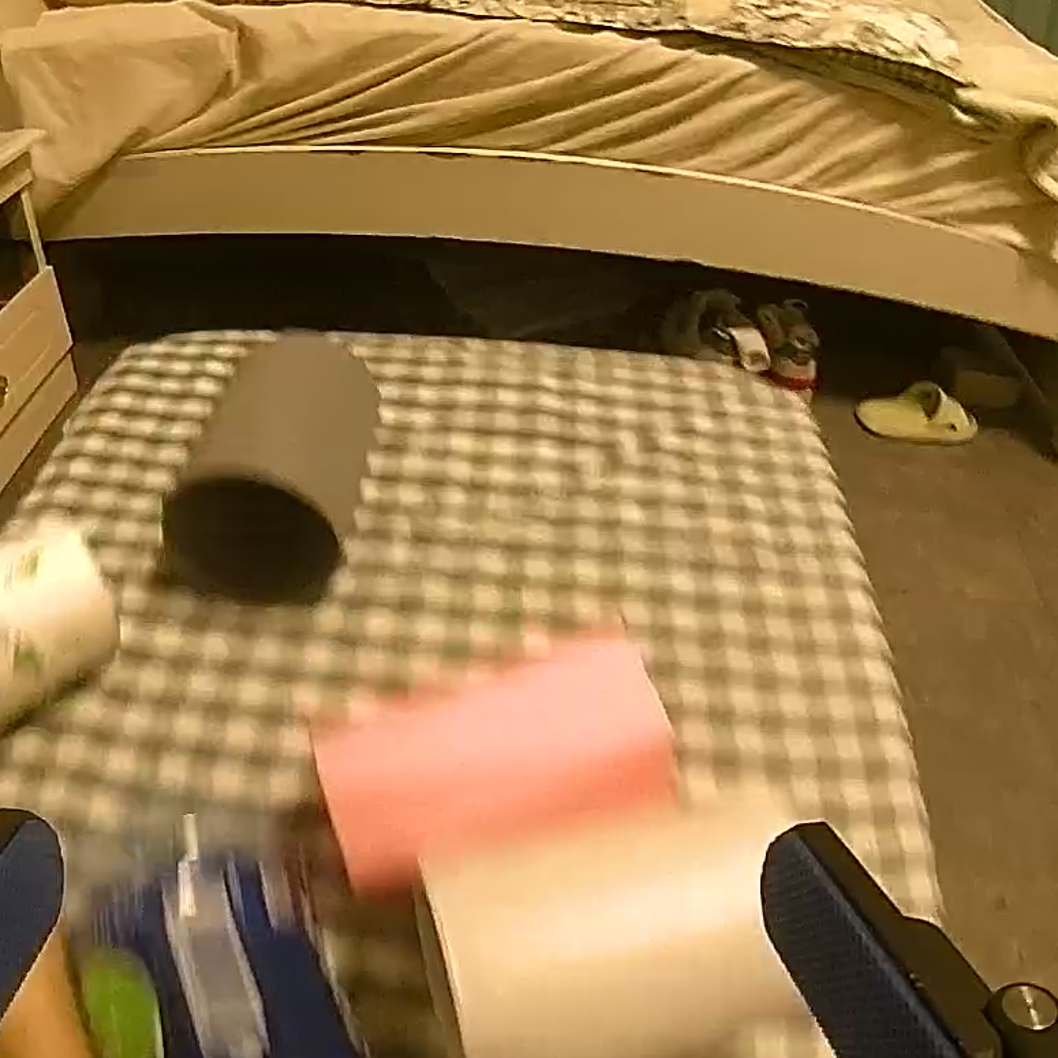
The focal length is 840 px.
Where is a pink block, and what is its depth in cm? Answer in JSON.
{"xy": [500, 754], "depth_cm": 22.1}
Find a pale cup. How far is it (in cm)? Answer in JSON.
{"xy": [609, 972], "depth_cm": 17.0}
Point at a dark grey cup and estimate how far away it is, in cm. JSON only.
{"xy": [281, 481], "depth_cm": 28.2}
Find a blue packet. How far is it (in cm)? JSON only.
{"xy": [240, 1040], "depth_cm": 16.0}
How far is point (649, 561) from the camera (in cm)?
34.4
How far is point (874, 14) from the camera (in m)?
0.83
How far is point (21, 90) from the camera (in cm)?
103.3
